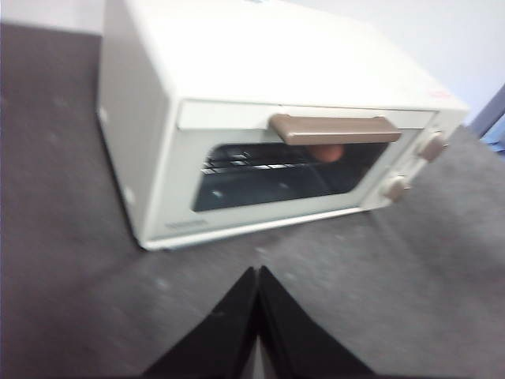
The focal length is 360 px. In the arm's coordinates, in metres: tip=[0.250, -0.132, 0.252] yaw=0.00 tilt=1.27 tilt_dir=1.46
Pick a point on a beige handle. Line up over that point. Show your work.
Beige handle: at (335, 129)
Where the gripper would land: below the image
Gap right in the image ~ 0.076 m
Gap up in the image ~ 0.189 m
Image right, in the arm's axes = (cos(yaw), sin(yaw)) = (cos(0.00), sin(0.00)) = (1.000, 0.000)
Image up, in the arm's axes = (-sin(yaw), cos(yaw)) = (0.000, 1.000)
Move = gap right * image right + gap up * image up = 0.076 * (1.000, 0.000) + 0.189 * (0.000, 1.000) = (0.076, 0.189) m
Goal = tip + move = (0.250, -0.132) + (0.076, 0.189) = (0.326, 0.057) m
Length of the move = sqrt(0.076**2 + 0.189**2) = 0.204 m
Lined up already (within 0.02 m)? 0.204 >= 0.02, so no
